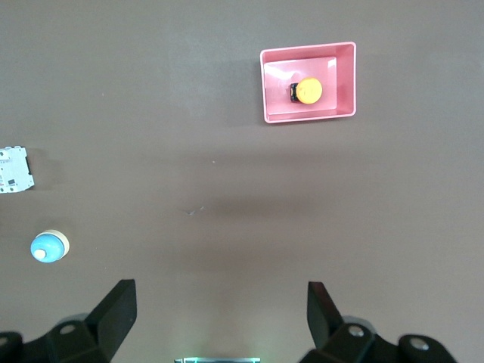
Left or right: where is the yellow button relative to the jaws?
right
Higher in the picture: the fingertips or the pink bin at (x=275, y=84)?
the pink bin at (x=275, y=84)
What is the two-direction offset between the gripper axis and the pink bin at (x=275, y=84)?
70 mm to the right / 190 mm up
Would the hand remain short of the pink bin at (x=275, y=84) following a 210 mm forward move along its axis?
yes
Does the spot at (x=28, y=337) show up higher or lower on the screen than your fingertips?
lower
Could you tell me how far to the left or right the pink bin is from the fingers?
70 mm to the right
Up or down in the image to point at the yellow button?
up
